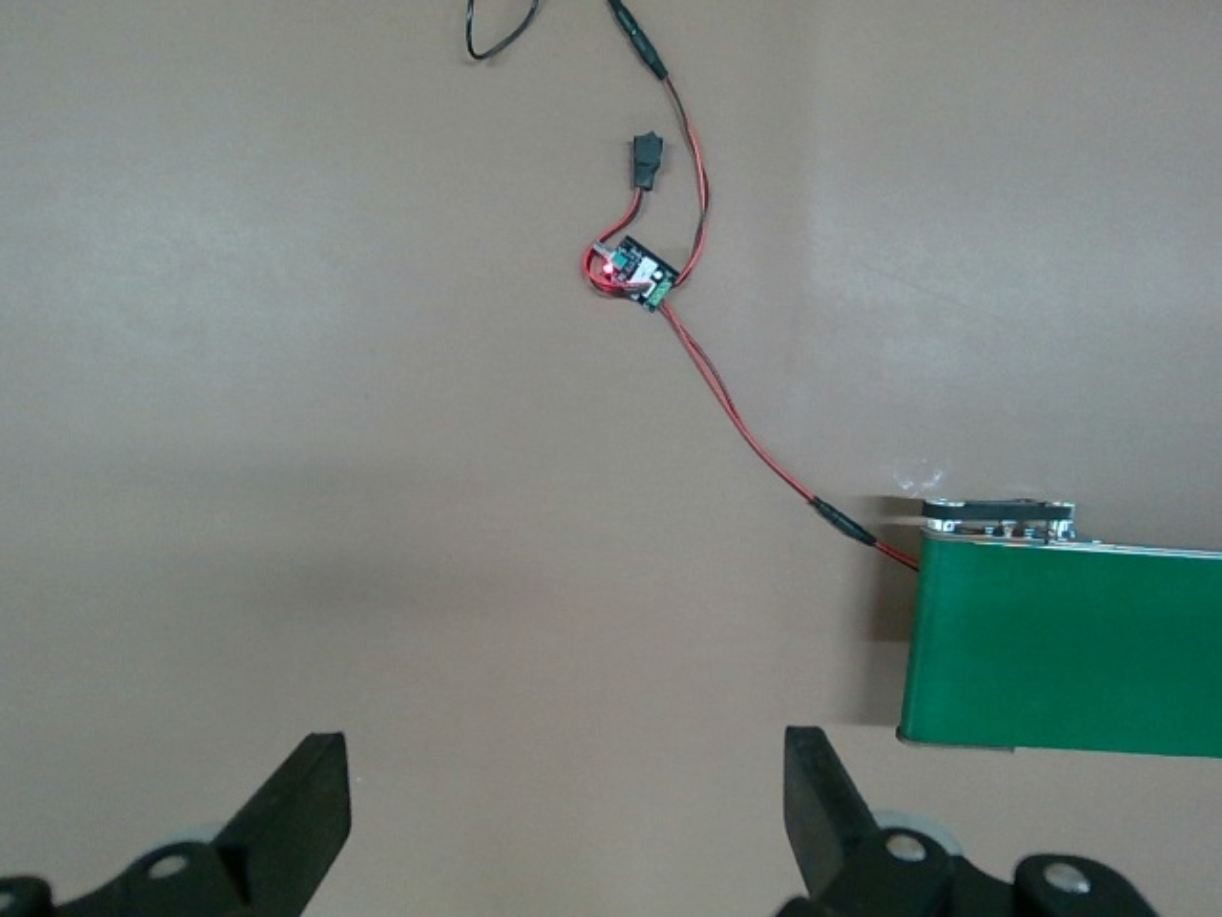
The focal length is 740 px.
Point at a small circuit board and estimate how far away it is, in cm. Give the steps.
Location: (638, 268)
Edge pixels: (611, 253), (665, 293)
Size in pixels = sqrt((665 - 611)^2 + (293 - 253)^2) = 67 px
True size: about 4.9 cm
Distance = focal length * true size / size in pixels = 740 * 4.9 / 67 = 54.1 cm
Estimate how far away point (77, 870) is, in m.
0.608
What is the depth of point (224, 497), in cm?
57.3
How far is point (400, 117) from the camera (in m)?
0.538
